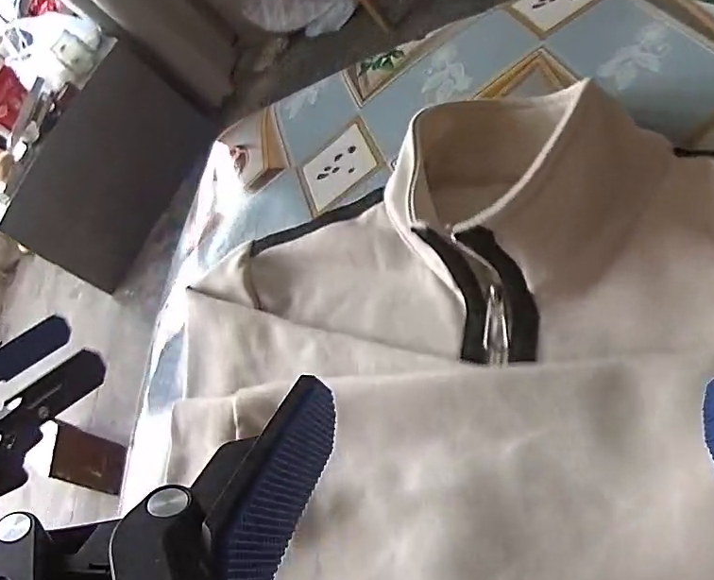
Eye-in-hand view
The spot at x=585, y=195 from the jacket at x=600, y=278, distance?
approx 41 millimetres
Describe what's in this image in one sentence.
A beige high-collared top with black trim lies on a table with a blue patterned cover, with black and blue gripper fingers at the edges of the view and a dark grey piece of furniture in the background.
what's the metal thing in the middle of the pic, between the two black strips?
It's a zipper pull.
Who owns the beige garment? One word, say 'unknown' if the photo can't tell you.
Unknown
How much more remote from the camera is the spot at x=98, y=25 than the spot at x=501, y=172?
About 974 millimetres.
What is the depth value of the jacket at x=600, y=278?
It's 258 millimetres away.
